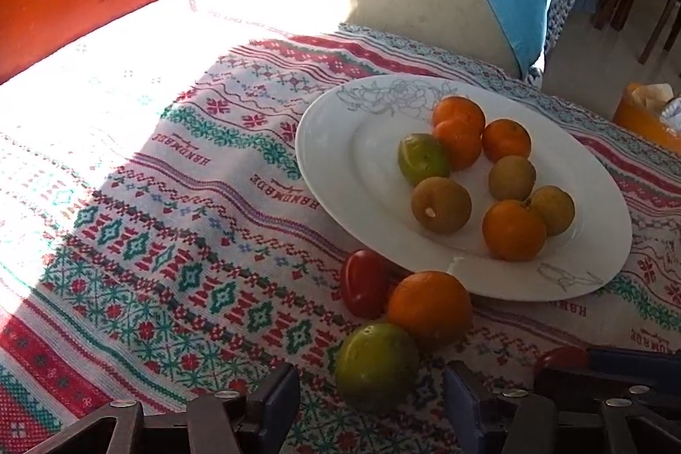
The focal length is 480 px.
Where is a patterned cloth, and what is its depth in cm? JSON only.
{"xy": [112, 228], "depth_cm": 19.6}
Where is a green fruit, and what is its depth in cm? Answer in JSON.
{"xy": [378, 358], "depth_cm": 15.8}
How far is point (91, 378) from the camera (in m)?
0.149
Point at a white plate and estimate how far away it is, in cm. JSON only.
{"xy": [349, 134], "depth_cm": 27.0}
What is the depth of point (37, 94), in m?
0.240
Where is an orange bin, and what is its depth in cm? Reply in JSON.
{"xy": [629, 116], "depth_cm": 70.2}
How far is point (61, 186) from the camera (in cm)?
20.2
